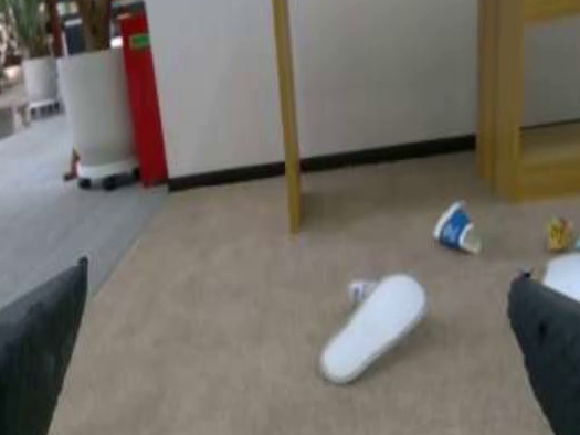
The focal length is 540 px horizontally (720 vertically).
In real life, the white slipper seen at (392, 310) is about 23.5 cm long.
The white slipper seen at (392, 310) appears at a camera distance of 100.0 cm.
